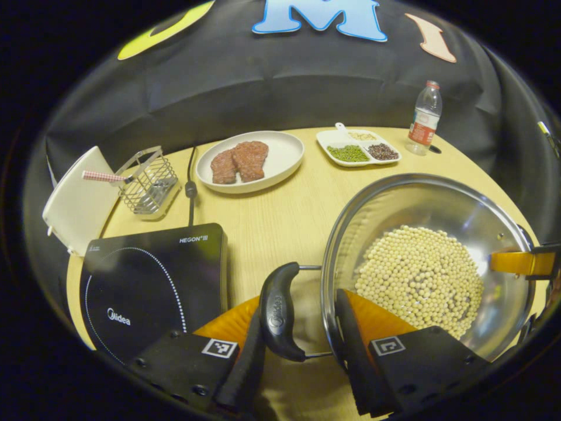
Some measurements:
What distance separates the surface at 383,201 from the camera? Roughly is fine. 7 in
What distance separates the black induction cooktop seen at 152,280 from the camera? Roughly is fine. 6 in
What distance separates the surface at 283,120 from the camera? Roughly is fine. 18 in
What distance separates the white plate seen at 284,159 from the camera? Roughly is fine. 15 in
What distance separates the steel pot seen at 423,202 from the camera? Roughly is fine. 7 in
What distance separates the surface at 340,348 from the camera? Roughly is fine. 3 in
